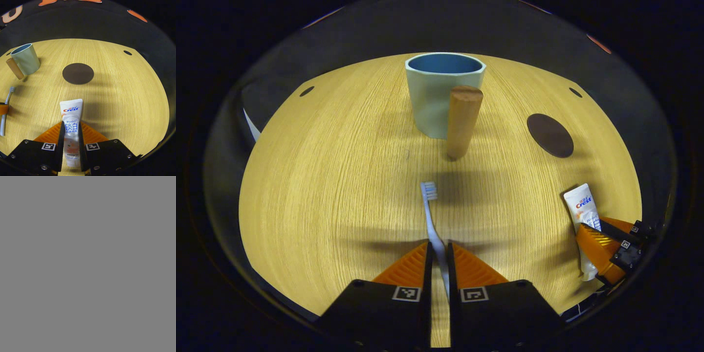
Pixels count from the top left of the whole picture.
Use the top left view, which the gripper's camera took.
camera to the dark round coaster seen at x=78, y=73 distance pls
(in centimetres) Roughly 20.4 cm.
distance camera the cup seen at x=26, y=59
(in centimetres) Roughly 14.8 cm.
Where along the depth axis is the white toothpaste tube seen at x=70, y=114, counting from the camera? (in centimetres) Roughly 13.5 cm.
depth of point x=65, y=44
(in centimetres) Roughly 32.3 cm.
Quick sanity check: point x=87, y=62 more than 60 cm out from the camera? No.
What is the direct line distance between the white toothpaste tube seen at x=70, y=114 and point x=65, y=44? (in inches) Roughly 14.5 in.
